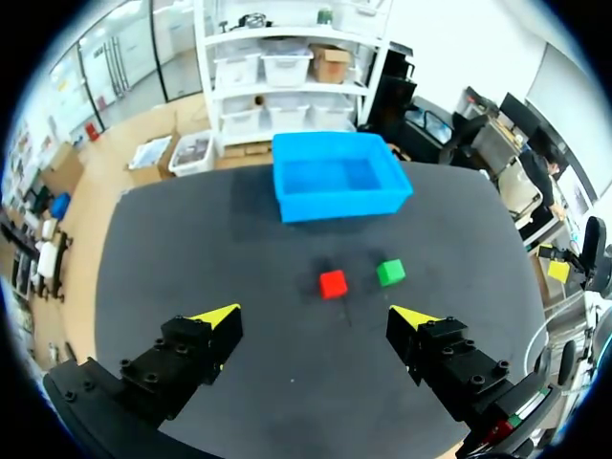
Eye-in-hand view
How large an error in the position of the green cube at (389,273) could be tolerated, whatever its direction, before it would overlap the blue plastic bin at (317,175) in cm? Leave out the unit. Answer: 9.4
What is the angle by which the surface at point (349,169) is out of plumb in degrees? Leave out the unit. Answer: 88
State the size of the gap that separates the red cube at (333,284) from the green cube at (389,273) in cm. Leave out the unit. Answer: 6.4
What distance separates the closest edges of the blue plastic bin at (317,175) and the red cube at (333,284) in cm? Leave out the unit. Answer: 9.7
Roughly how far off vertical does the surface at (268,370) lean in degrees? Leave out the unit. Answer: 90
